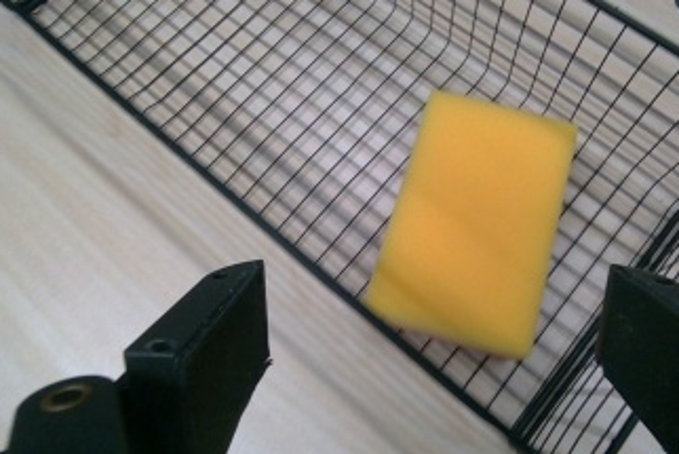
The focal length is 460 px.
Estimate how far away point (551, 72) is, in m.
0.25
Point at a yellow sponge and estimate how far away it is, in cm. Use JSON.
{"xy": [479, 231], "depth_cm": 17.8}
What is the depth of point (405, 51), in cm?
25.5
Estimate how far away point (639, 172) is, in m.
0.23
